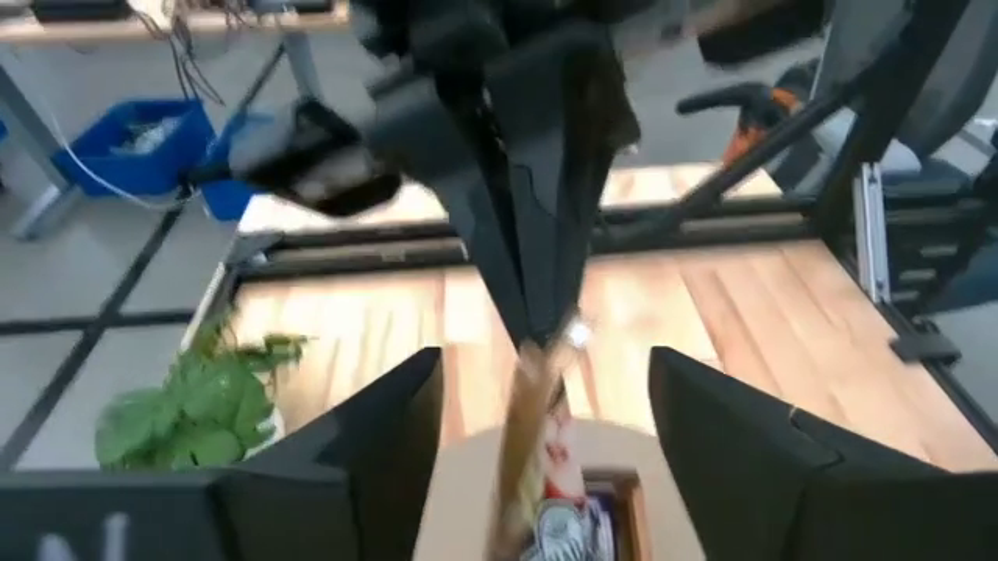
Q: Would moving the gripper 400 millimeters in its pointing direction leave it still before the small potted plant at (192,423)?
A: nope
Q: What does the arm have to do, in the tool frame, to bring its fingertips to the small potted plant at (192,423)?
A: left: 222 millimeters; down: 149 millimeters; forward: 191 millimeters
